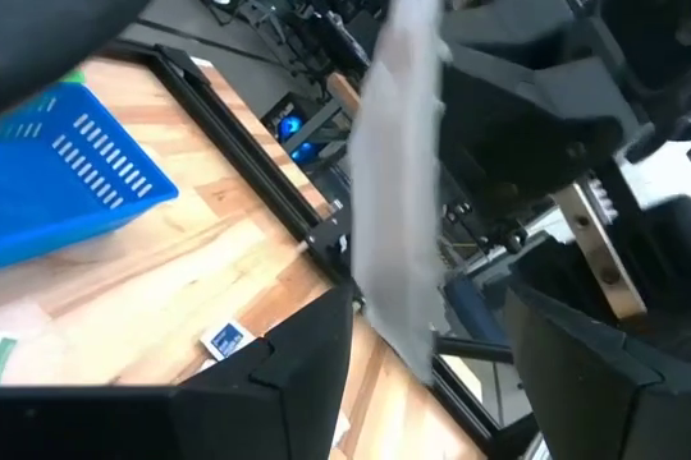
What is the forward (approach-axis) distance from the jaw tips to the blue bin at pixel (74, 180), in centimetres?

Around 22.0 cm forward.

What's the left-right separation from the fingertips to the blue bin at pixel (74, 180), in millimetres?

Close to 262 mm left.

